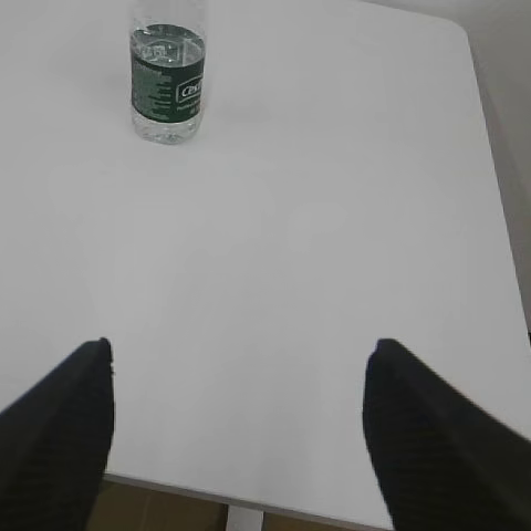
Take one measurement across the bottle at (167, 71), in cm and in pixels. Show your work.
Physical size: about 5.6 cm
Edge pixels: (132, 71), (202, 71)
Size in the image = 202 - 132 = 70 px
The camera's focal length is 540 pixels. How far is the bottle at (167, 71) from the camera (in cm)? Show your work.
Depth = focal length * physical size / size in the image = 540 * 5.6 / 70 = 43.2 cm
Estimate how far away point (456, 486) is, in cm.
8.3
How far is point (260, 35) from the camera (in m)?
0.596
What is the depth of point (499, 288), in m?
0.437
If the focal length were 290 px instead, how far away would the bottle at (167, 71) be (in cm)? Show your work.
Depth = focal length * physical size / size in the image = 290 * 5.6 / 70 = 23.2 cm
